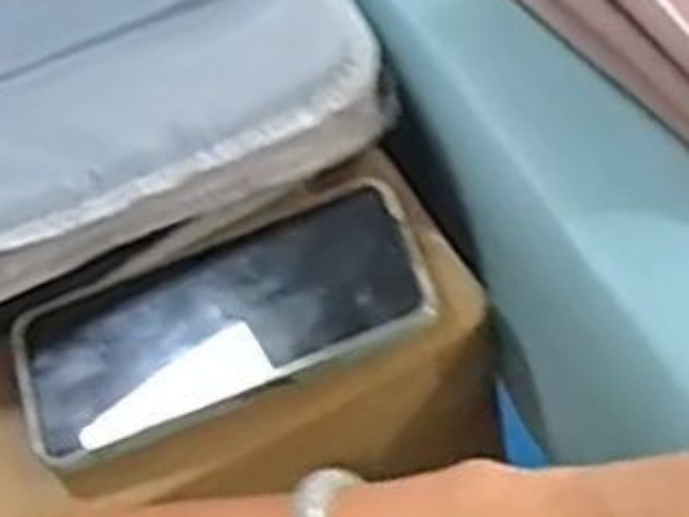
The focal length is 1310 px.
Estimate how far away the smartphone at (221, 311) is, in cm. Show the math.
Edge pixels: (23, 412), (418, 250)
Real span across the line of sight: about 17.0 cm
Apparent span = sqrt((418 - 23)^2 + (412 - 250)^2) = 427 px
Depth = focal length * real span / apparent span = 1310 * 17.0 / 427 = 52.2 cm
